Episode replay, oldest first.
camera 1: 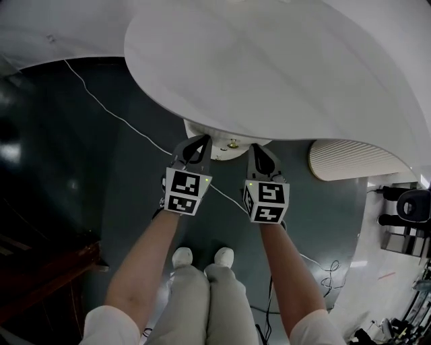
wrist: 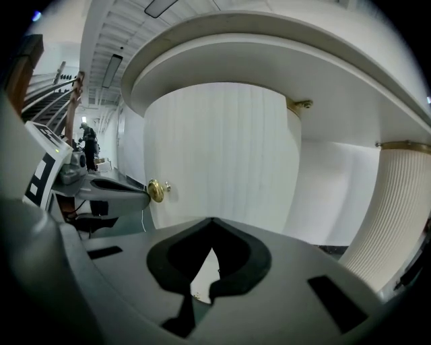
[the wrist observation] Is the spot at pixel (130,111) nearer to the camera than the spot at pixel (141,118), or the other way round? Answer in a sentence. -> The spot at pixel (141,118) is the nearer one.
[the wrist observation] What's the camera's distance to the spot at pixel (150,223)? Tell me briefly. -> 77.2 cm.
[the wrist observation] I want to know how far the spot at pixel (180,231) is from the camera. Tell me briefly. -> About 7.9 cm from the camera.
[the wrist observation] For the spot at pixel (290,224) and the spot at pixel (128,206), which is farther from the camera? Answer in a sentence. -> The spot at pixel (290,224) is the more distant one.
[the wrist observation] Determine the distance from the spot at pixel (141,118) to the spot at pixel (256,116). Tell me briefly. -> About 189.1 cm.
